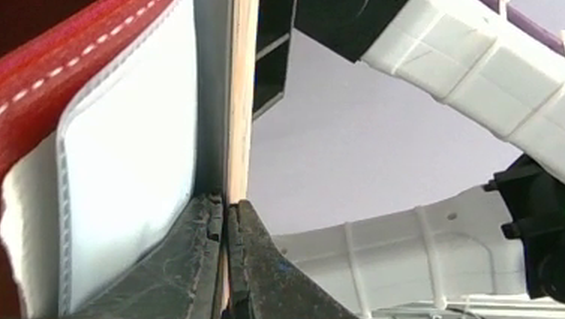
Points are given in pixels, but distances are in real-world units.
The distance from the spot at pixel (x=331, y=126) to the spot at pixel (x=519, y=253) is 32.3 cm.
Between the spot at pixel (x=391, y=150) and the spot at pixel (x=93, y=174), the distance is 67.7 cm.
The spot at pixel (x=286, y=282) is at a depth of 9.4 cm.
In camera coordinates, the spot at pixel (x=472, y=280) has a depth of 45.1 cm.
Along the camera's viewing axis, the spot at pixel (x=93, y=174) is 9.2 cm out.
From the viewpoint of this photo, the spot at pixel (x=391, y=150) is 75.2 cm away.
